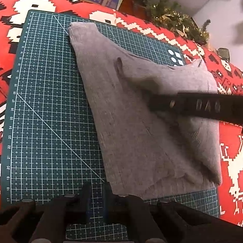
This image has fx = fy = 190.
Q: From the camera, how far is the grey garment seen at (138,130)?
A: 223 millimetres
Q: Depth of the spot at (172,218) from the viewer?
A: 77 millimetres
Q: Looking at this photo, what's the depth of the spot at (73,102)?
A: 215 millimetres
